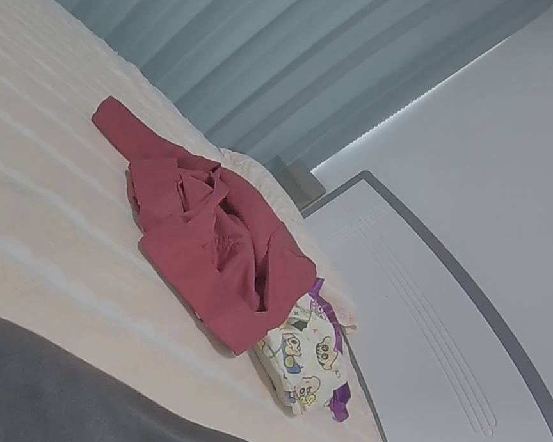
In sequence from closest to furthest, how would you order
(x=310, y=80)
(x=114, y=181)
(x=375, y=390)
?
(x=114, y=181) → (x=375, y=390) → (x=310, y=80)

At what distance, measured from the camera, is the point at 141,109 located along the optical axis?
0.716 m

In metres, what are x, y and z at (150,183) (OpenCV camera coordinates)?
(-0.139, -0.048, 0.368)

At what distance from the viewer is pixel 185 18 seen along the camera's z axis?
1324 millimetres

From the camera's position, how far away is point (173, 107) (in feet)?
3.665

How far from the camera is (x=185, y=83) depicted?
1.470m

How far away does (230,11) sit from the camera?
1367 mm

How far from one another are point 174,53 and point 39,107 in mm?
1236

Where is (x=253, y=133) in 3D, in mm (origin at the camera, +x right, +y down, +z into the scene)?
(-103, -442, 1734)

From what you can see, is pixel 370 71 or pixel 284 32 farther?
pixel 370 71

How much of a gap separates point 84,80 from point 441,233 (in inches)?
45.24

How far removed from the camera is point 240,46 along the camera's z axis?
1.462m

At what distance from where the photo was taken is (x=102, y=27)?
1219mm

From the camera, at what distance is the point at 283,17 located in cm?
144.2

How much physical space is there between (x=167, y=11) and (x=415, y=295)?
1395 millimetres

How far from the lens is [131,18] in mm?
1247

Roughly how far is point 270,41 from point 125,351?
1.570 meters

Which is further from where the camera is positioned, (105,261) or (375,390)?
(375,390)

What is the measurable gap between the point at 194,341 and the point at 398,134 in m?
1.646

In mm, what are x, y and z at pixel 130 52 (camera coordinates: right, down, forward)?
(-555, -752, 1310)

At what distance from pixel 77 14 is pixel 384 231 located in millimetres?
1478

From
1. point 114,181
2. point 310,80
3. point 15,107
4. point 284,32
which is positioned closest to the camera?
point 15,107

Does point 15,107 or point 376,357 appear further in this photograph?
point 376,357
